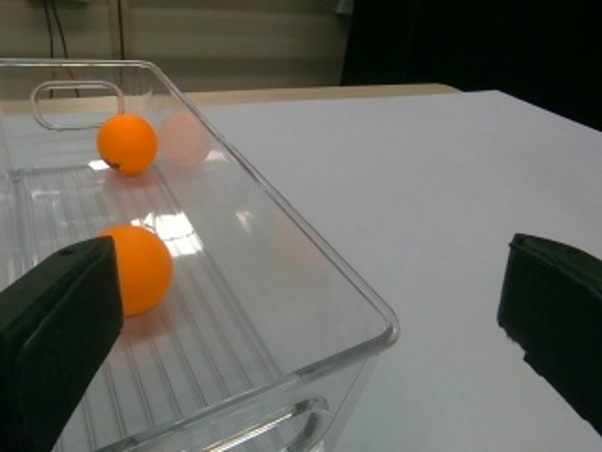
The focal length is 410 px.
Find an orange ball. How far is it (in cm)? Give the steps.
Pixel: (140, 249)
Endpoints: (129, 225), (154, 306)
Size in the image = √((154 - 129)² + (306 - 225)²) = 85 px
True size ≈ 3.7 cm
Distance = focal length · true size / size in the image = 410 · 3.7 / 85 = 17.8 cm
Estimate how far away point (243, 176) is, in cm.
17.6
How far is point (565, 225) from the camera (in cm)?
32.5
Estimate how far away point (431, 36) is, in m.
1.269
